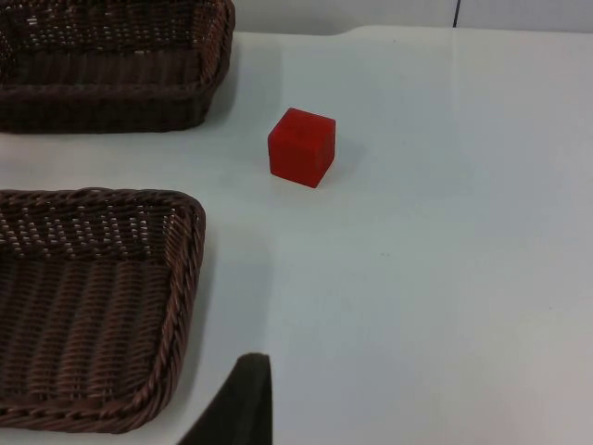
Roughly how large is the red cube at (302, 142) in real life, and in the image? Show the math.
True size ≈ 6.5 cm
Endpoints: (291, 180), (311, 113)
Size in the image = √((311 − 291)² + (180 − 113)²) = 70 px
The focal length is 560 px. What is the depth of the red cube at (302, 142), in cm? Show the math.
Depth = focal length × true size / size in the image = 560 × 6.5 / 70 = 52.0 cm
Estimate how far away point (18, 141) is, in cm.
60.2
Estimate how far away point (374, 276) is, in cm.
47.1
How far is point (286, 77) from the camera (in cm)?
66.2
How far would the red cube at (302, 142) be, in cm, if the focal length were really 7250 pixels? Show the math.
Depth = focal length × true size / size in the image = 7250 × 6.5 / 70 = 673.2 cm
